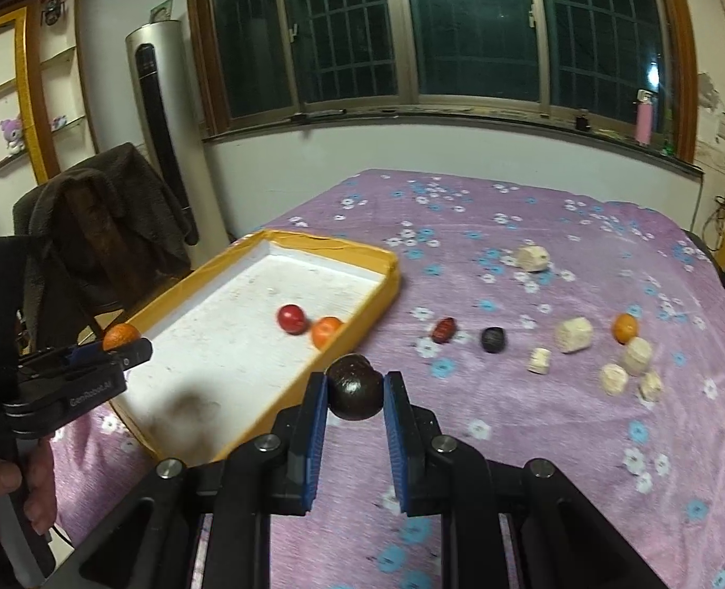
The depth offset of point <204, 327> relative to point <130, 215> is -48.3 centimetres.
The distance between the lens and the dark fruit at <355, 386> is 10.9 centimetres.
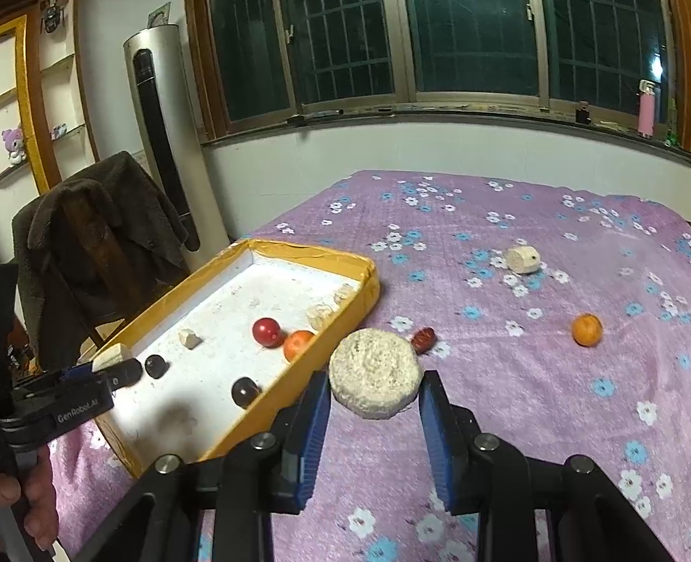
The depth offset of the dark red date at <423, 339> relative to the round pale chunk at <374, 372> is 16.1 centimetres.
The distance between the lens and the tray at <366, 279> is 32.2 centimetres.
